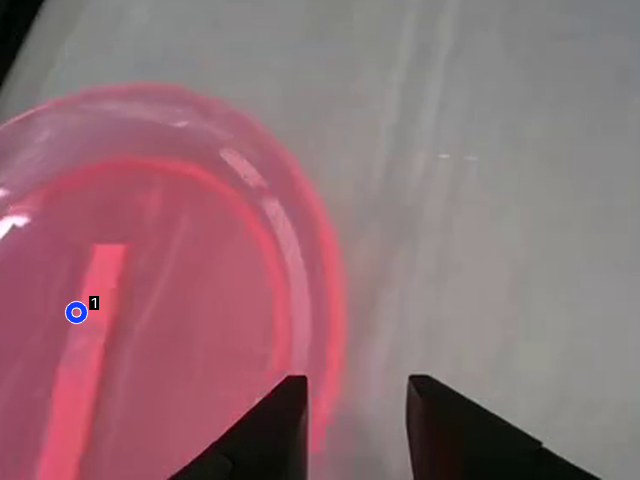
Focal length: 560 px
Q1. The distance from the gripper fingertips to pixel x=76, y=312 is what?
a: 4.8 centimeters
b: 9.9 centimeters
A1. b

